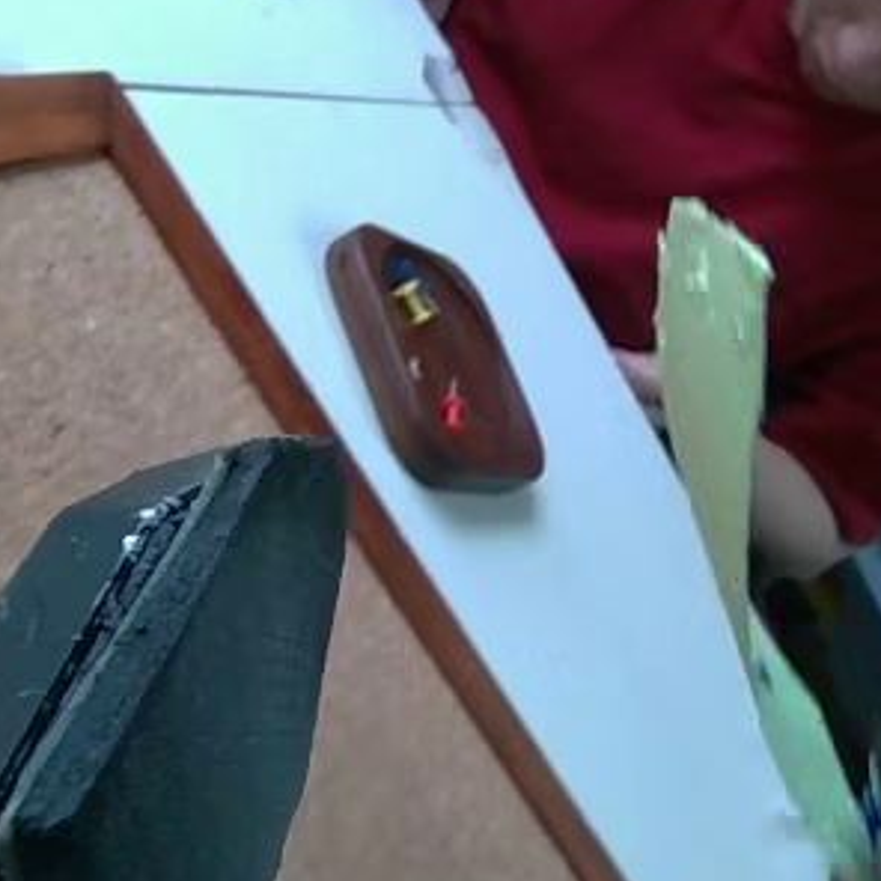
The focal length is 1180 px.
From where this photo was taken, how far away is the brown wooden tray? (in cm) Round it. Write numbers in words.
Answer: Thirty-eight centimetres
